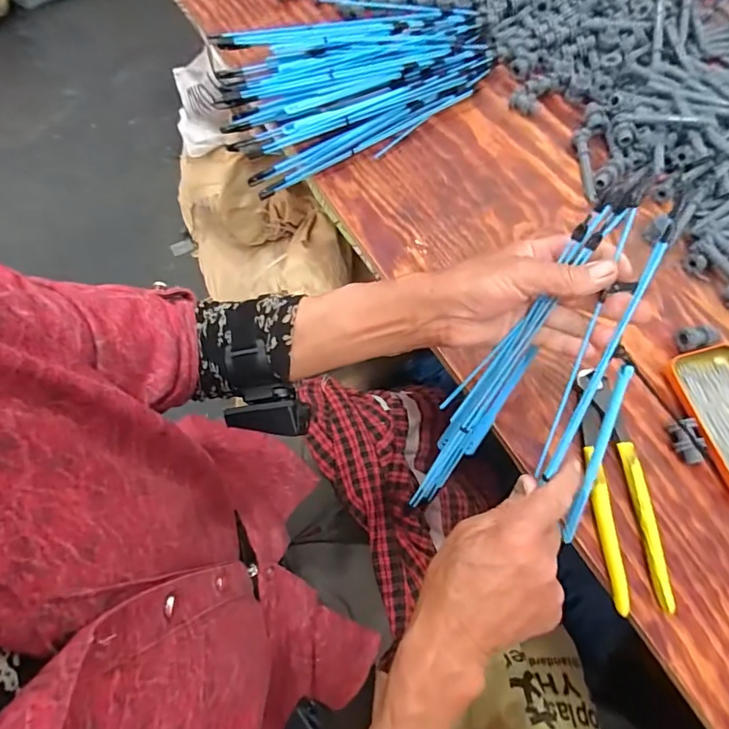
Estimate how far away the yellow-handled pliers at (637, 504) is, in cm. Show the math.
Edge pixels: (606, 379), (660, 607)
Physical size across the line of sight ≈ 20.2 cm
Size in pixels = sqrt((660 - 606)^2 + (607 - 379)^2) = 234 px
Focal length ≈ 470 px
Depth = focal length * physical size / size in pixels = 470 * 20.2 / 234 = 40.6 cm
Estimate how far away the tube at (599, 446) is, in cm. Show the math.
Edge pixels: (629, 364), (565, 542)
Physical size across the line of sight ≈ 14.1 cm
Size in pixels = sqrt((629 - 565)^2 + (542 - 364)^2) = 189 px
Depth = focal length * physical size / size in pixels = 470 * 14.1 / 189 = 35.1 cm
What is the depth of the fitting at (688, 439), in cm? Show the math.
Edge pixels: (676, 420), (698, 465)
Physical size across the line of sight ≈ 4.4 cm
Size in pixels = sqrt((698 - 676)^2 + (465 - 420)^2) = 50 px
Depth = focal length * physical size / size in pixels = 470 * 4.4 / 50 = 41.4 cm
